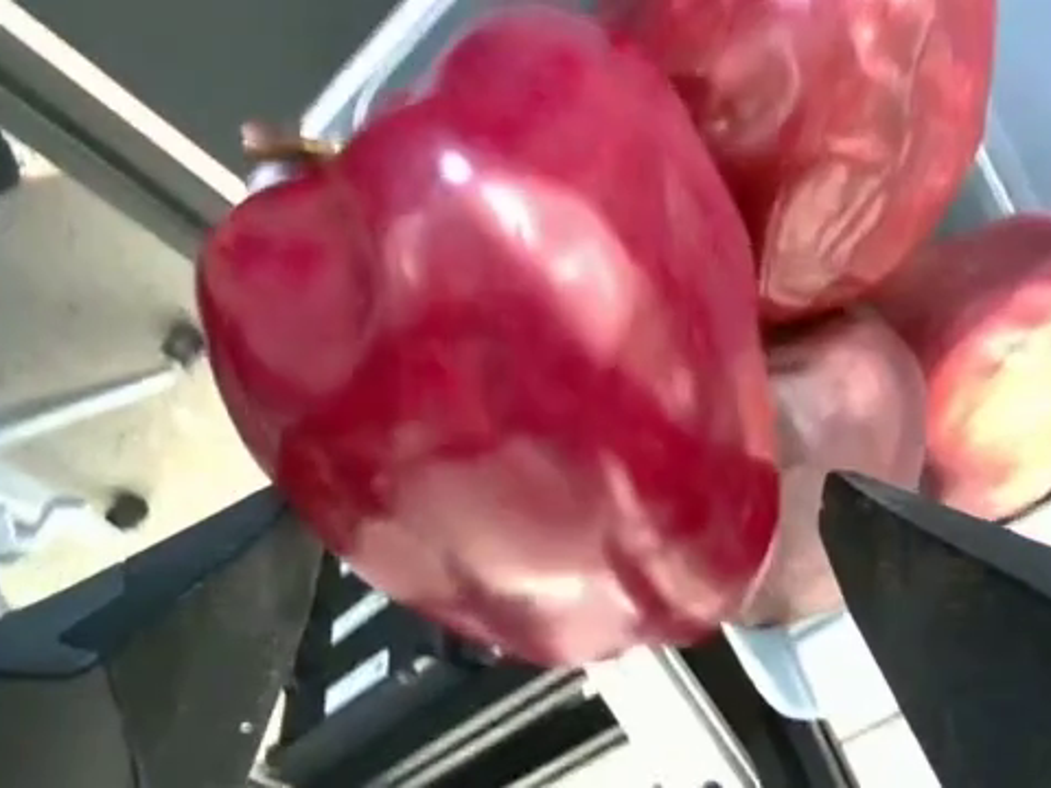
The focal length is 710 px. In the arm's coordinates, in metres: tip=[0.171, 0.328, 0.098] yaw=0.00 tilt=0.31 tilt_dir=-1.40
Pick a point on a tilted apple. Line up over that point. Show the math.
Tilted apple: at (506, 351)
Spot straight below the gripper: (594, 516)
Offset right in the picture: about -0.013 m
Offset up in the picture: about 0.039 m
Picture right, in the arm's axes = (cos(yaw), sin(yaw)) = (cos(0.00), sin(0.00)) = (1.000, 0.000)
Picture up, in the arm's axes = (-sin(yaw), cos(yaw)) = (0.000, 1.000)
Move = offset right * picture right + offset up * picture up = -0.013 * (1.000, 0.000) + 0.039 * (0.000, 1.000) = (-0.013, 0.039) m
Target = tip + move = (0.171, 0.328) + (-0.013, 0.039) = (0.158, 0.367) m
Distance to move = sqrt((-0.013)^2 + 0.039^2) = 0.041 m
Lined up before moving (within 0.02 m)? 0.041 >= 0.02, so no
